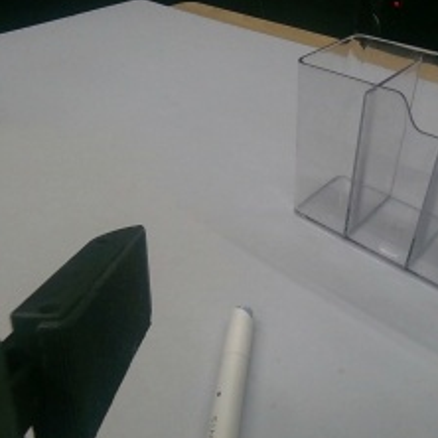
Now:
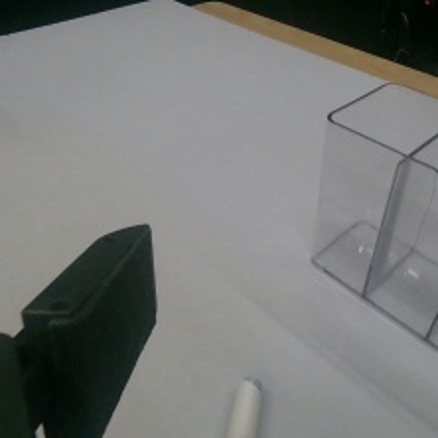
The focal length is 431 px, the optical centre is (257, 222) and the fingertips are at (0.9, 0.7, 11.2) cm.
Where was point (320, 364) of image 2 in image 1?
[307, 295]
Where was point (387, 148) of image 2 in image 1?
[355, 77]
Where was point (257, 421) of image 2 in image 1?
[250, 341]
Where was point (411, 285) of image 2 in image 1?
[388, 224]
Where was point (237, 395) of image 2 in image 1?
[230, 321]
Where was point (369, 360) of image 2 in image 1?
[354, 289]
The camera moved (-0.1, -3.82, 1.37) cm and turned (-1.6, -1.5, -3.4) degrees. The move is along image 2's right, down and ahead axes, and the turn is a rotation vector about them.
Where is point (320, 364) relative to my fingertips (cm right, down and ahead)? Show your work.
In image 1: (307, 295)
Lens distortion: small
With the camera's turn undone = (307, 295) rotated by (1.6, 1.5, 3.4) degrees = (314, 286)
Disparity in y = 286 - 364 = -78 px
Pixels from centre = 286 - 222 = 64 px
Depth = (focal length * move down - pixels from centre * move ahead) / disparity = (431 * (-3.82) - 64 * 1.37) / (-78) = (-1646.42 - 87.68) / (-78) = -1734.1 / (-78) = 22.2 cm
Right of the camera = (x - centre x) * depth / focal length = (320 - 257) * 22.2 / 431 = 3.2 cm
Down from the camera = (y - centre y) * depth / focal length = (364 - 222) * 22.2 / 431 = 7.3 cm
Offset = (right, down, depth) - fingertips = (3.2, 7.3, 22.2) - (0.9, 0.7, 11.2) = (2.3, 6.6, 11.0) cm
Between the fingers? no
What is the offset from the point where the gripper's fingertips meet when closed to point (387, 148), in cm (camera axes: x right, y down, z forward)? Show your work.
In image 1: (355, 77)
Lens distortion: small
With the camera's turn undone = (355, 77) rotated by (1.6, 1.5, 3.4) degrees = (377, 69)
Disparity in y = 69 - 148 = -79 px
Pixels from centre = 69 - 222 = -153 px
Depth = (focal length * move down - pixels from centre * move ahead) / disparity = (431 * (-3.82) - (-153) * 1.37) / (-79) = (-1646.42 - (-209.61)) / (-79) = -1436.81 / (-79) = 18.2 cm
Right of the camera = (x - centre x) * depth / focal length = (387 - 257) * 18.2 / 431 = 5.5 cm
Down from the camera = (y - centre y) * depth / focal length = (148 - 222) * 18.2 / 431 = -3.1 cm
Offset = (right, down, depth) - fingertips = (5.5, -3.1, 18.2) - (0.9, 0.7, 11.2) = (4.6, -3.8, 7.0) cm
Between the fingers? no
